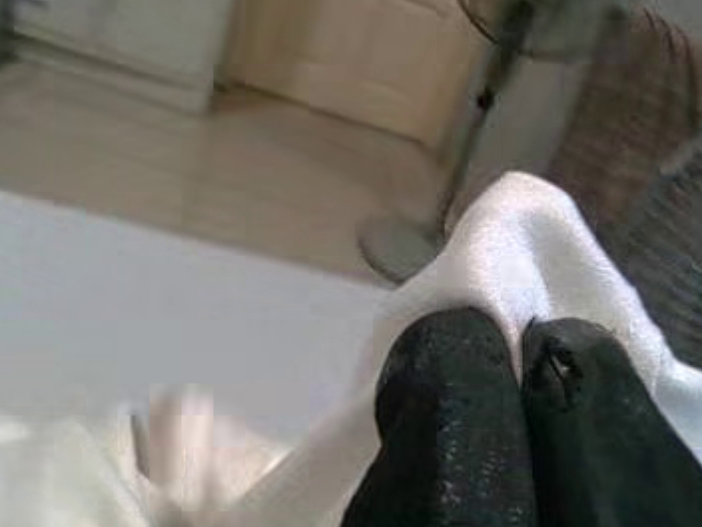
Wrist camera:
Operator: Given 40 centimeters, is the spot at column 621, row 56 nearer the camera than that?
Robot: No.
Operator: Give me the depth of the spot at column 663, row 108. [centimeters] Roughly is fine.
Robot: Roughly 86 centimeters.
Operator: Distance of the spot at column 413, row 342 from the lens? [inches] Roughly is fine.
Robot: Roughly 3 inches.
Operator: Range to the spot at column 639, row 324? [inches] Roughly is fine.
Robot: Roughly 4 inches.
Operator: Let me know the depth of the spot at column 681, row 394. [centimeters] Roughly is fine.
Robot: Roughly 11 centimeters.
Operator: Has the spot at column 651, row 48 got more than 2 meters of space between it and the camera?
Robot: No.
